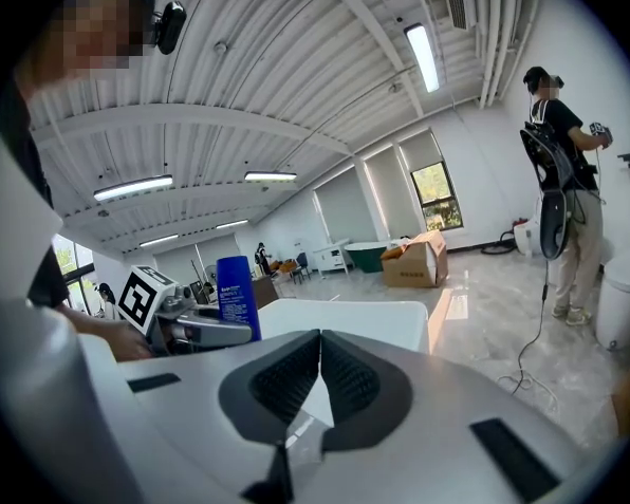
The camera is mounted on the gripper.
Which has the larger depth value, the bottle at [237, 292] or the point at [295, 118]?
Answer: I think the point at [295, 118].
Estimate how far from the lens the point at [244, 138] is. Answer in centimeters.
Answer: About 205.7 cm from the camera.
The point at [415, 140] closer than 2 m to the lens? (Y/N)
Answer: N
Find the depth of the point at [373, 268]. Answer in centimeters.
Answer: Estimated at 323.1 cm.
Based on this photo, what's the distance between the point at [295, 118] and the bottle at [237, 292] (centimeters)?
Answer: I'd say 271.7 cm.
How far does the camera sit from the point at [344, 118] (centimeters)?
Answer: 223.9 cm from the camera.
